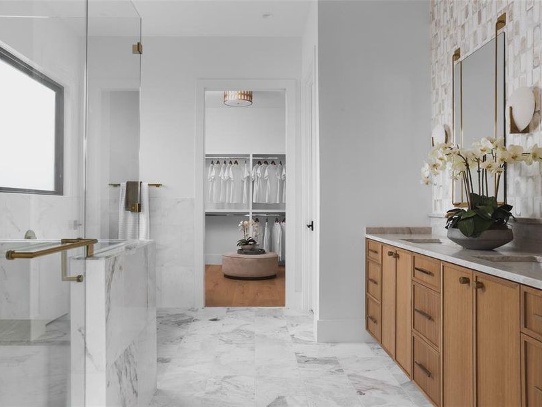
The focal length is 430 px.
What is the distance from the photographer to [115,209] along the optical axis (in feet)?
6.86

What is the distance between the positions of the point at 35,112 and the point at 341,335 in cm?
263

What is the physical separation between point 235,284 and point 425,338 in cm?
359

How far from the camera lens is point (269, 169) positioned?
22.1 ft

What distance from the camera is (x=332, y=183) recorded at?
3238 mm

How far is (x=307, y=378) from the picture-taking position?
8.50 ft

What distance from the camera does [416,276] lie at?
88.5 inches

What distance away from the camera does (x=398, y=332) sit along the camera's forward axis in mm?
2505

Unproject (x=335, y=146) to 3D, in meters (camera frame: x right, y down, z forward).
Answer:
(0.48, -0.43, 3.24)

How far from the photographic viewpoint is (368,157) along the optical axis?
3265mm

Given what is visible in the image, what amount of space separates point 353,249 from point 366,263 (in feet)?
0.48

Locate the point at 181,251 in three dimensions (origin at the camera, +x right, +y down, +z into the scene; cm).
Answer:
(-89, 48, 425)

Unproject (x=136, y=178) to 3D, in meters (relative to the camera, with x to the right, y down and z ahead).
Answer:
(-0.75, -0.14, 2.36)

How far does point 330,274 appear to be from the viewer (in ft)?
10.7

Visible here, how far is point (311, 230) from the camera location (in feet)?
13.2

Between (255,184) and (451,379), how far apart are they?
5061 millimetres

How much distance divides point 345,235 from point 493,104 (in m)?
1.35

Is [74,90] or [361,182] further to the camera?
[361,182]

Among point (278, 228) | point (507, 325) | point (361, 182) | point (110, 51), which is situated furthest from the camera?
point (278, 228)

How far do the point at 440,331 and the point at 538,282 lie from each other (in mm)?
782

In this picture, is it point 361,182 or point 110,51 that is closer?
point 110,51

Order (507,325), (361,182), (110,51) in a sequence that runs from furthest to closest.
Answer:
(361,182), (110,51), (507,325)

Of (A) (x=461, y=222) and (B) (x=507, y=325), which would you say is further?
(A) (x=461, y=222)
